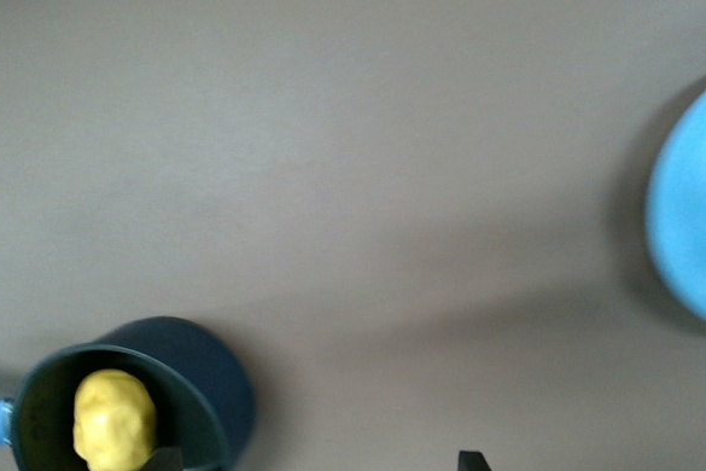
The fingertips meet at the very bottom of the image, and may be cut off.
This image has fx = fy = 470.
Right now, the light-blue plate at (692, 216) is 32.0 cm from the gripper tips.
